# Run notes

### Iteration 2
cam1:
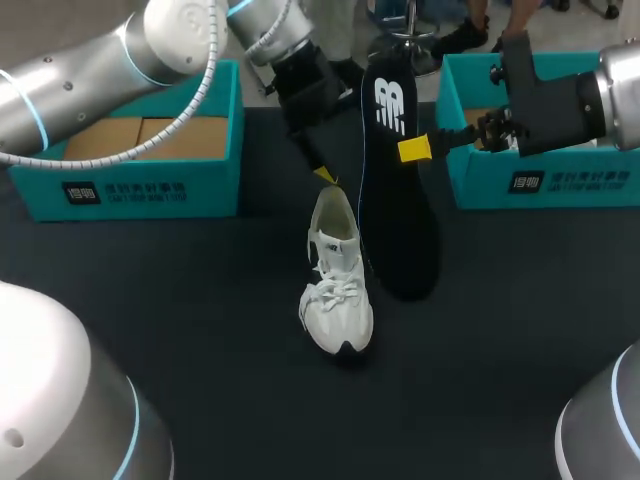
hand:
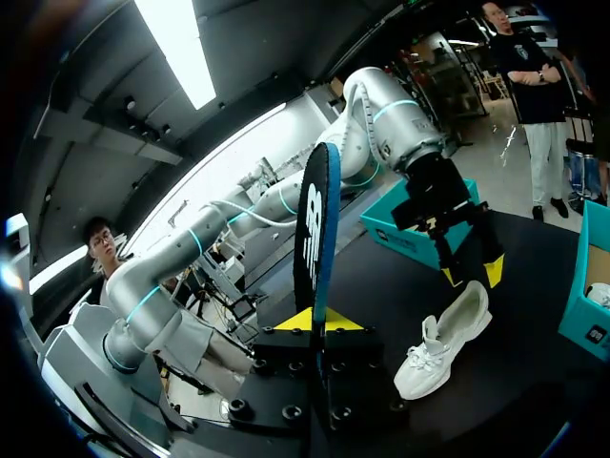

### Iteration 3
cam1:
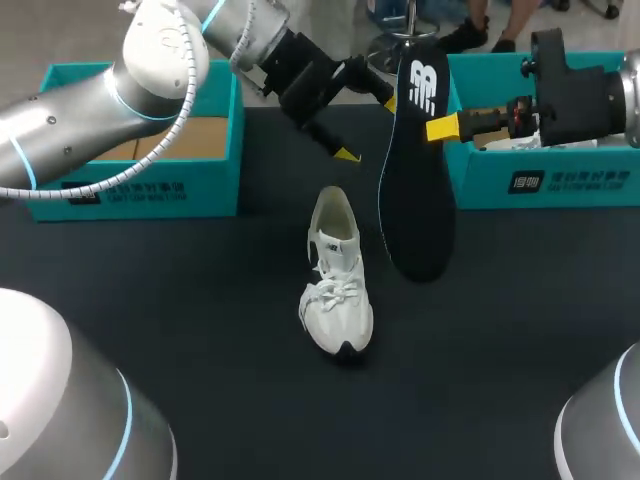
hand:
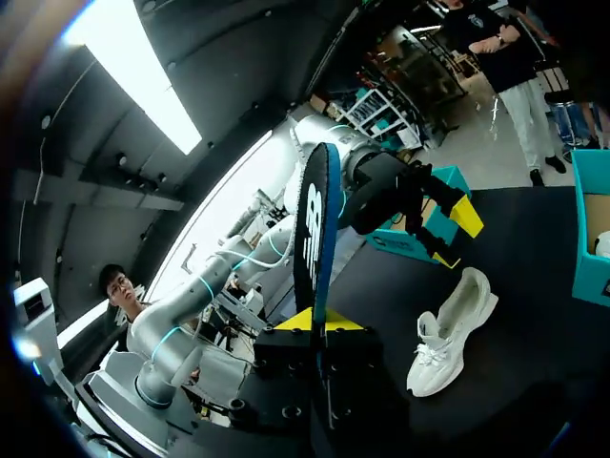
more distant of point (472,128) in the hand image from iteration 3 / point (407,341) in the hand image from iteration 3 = Point (472,128) in the hand image from iteration 3.
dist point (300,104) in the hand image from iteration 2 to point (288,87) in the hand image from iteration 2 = 0.59 m.
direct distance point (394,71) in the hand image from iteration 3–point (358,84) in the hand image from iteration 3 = 0.67 m.
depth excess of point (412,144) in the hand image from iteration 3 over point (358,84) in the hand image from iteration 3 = 0.49 m.
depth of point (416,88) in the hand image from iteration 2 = 2.22 m.
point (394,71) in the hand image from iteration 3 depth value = 2.30 m.
